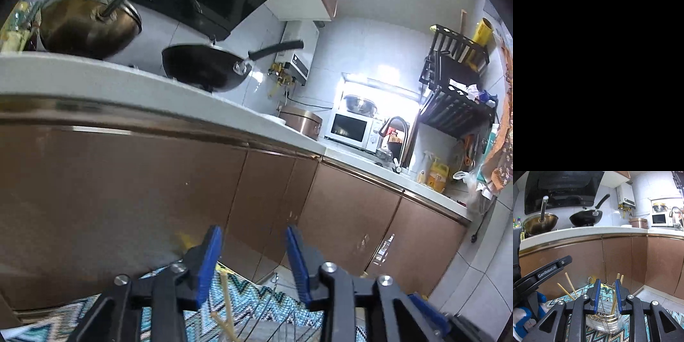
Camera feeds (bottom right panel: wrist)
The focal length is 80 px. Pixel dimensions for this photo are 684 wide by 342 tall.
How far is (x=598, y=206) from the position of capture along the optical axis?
0.548 metres

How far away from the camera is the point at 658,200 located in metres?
0.905

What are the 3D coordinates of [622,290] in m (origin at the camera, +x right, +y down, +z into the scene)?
(0.029, 0.041, 0.089)

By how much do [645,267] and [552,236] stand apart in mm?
959

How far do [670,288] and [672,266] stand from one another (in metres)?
0.272

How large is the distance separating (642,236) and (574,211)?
863mm

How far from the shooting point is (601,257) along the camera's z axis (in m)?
0.513

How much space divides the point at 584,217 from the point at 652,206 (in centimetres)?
123.0

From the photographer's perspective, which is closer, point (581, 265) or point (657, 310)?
point (657, 310)

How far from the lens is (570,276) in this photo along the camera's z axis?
428 mm

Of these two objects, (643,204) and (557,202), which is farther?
(643,204)

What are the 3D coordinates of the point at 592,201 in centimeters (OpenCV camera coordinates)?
(-9.4, -72.3, 88.3)

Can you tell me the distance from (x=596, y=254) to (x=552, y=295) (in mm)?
372

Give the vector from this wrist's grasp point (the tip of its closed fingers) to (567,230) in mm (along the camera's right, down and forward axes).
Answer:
(-176, -175, 246)

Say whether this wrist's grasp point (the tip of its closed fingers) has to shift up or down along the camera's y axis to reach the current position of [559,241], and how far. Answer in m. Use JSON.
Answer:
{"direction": "up", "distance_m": 0.118}

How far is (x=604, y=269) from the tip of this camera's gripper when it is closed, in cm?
41.7

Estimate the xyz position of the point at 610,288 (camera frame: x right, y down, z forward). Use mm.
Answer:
(62, 176, 424)

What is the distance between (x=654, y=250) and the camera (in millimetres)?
735

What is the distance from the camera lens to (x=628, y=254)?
25.43 inches

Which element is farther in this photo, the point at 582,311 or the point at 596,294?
the point at 596,294

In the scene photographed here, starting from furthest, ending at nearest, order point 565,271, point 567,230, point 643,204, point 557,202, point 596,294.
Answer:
point 643,204, point 557,202, point 565,271, point 567,230, point 596,294

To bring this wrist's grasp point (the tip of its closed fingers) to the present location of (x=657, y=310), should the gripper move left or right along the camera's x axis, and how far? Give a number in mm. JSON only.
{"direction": "right", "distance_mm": 36}

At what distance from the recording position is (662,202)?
824mm

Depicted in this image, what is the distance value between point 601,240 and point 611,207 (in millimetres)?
975

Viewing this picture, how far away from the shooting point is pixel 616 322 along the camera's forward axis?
6.10 inches

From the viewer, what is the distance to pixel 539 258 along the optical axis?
1.072 ft

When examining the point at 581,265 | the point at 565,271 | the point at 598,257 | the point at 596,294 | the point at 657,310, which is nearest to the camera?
the point at 657,310
